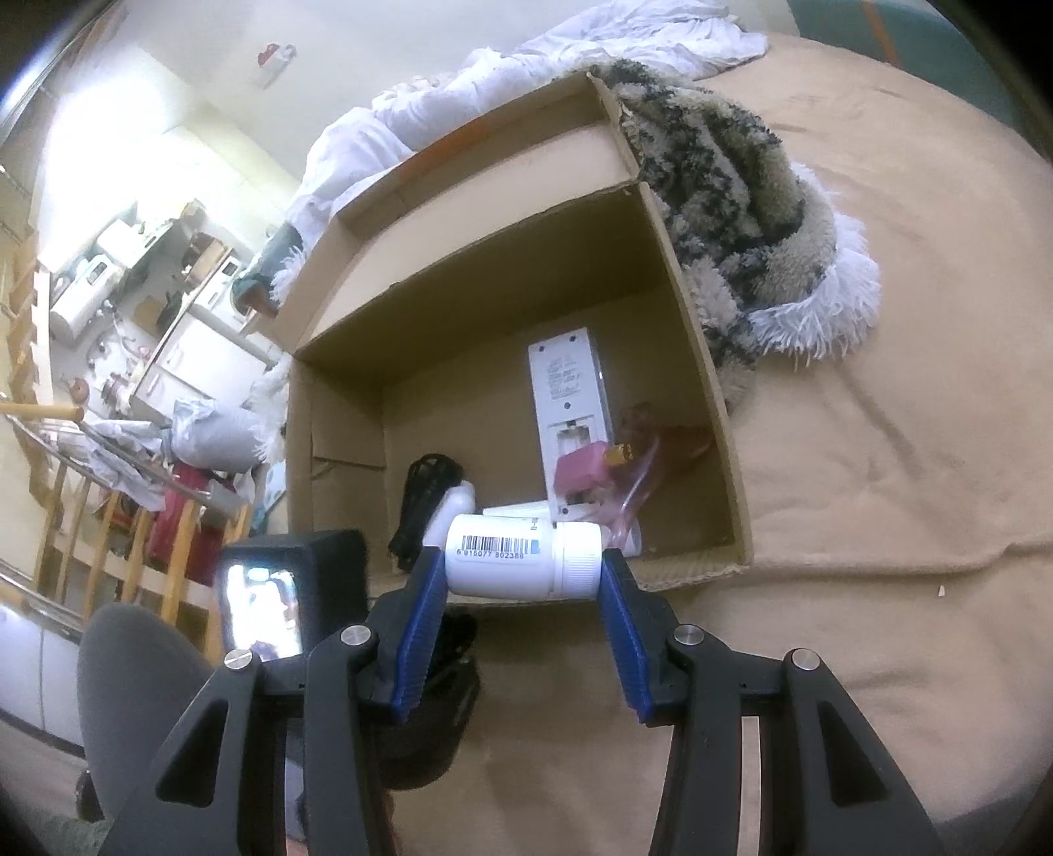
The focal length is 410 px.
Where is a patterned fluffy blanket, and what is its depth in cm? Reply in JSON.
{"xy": [743, 203], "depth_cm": 22.5}
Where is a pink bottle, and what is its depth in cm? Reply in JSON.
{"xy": [582, 470], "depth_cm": 21.8}
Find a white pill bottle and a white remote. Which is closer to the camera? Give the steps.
White pill bottle: pixel (520, 554), depth ≈ 11.2 cm
White remote: pixel (566, 396), depth ≈ 25.0 cm
Depths: 11.2 < 25.0
Answer: white pill bottle
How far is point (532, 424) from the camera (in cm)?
28.2
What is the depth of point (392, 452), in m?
0.349
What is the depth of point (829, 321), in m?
0.191
